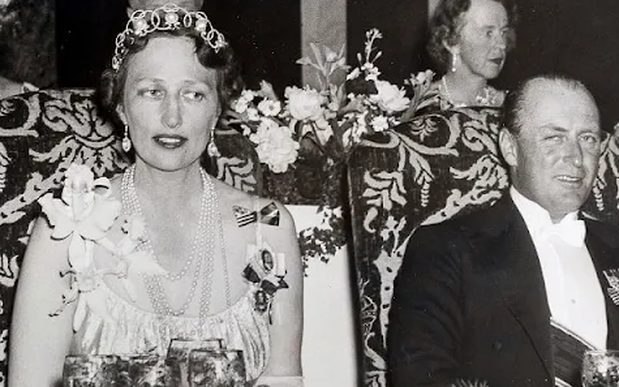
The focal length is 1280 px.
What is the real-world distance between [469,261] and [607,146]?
1.70 feet

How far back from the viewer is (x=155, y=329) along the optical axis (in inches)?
112

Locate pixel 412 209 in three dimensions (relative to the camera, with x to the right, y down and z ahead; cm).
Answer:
(25, 4, 313)

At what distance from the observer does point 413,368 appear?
294 cm

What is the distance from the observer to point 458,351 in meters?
2.95

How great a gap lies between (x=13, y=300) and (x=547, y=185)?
1.27m

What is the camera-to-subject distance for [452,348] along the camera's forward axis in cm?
295

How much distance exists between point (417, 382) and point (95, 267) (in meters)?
0.78

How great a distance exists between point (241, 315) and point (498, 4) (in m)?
1.13

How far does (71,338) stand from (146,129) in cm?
50

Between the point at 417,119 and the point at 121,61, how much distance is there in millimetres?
769

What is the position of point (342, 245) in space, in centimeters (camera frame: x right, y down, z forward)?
(8, 13, 322)

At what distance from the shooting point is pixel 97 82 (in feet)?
9.91

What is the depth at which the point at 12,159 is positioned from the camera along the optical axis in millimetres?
3017

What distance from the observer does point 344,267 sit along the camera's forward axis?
322 cm

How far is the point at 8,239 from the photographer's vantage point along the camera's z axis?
117 inches

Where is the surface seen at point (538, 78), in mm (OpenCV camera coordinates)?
(558, -279, 3107)

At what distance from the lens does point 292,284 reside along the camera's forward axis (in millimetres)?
2999

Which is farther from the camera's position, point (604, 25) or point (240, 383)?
point (604, 25)
